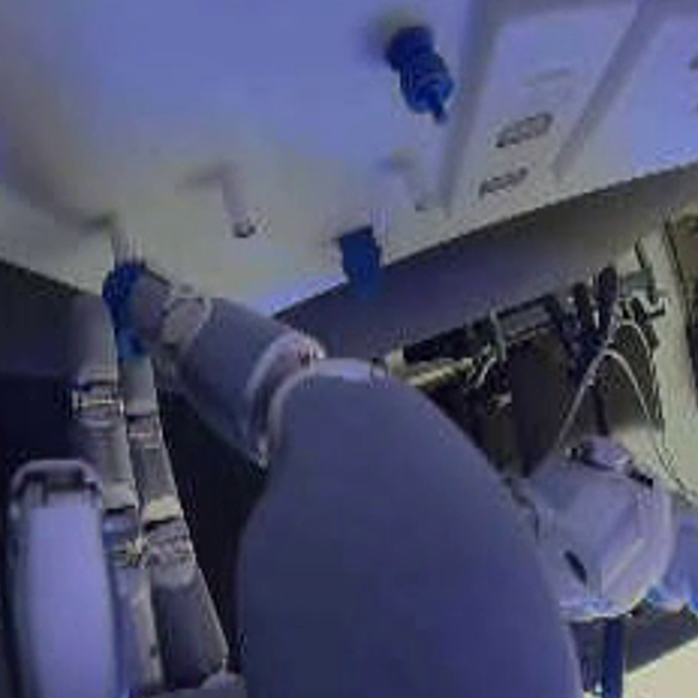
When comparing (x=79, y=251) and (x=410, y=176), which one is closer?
(x=79, y=251)

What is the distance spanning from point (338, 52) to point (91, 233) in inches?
3.63

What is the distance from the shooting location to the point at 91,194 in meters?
0.106

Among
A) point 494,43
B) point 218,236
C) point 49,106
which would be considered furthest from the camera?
point 218,236

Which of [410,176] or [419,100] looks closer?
[419,100]

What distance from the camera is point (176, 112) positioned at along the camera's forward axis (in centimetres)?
9.8

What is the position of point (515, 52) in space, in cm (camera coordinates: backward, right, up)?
(-11.4, 5.4, 7.3)

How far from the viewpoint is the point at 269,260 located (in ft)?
0.666

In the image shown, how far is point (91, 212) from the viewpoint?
0.112m

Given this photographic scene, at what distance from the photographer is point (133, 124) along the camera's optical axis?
3.70 inches

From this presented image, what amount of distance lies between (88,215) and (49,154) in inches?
1.15

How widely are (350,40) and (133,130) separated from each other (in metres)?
0.061

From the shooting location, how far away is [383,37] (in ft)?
0.348

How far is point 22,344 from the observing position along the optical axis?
161 mm

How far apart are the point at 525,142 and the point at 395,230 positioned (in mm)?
81

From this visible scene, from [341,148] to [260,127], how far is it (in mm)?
36

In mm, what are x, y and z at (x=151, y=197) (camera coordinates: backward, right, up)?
(-123, -63, 43)

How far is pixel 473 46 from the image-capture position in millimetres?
115

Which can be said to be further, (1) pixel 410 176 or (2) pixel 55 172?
(1) pixel 410 176

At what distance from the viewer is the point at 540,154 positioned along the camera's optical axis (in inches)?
7.17

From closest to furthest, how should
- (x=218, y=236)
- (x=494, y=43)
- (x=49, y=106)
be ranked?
(x=49, y=106), (x=494, y=43), (x=218, y=236)

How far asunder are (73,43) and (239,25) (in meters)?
0.037

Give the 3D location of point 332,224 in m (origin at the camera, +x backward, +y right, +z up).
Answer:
(-0.195, -0.007, 0.048)
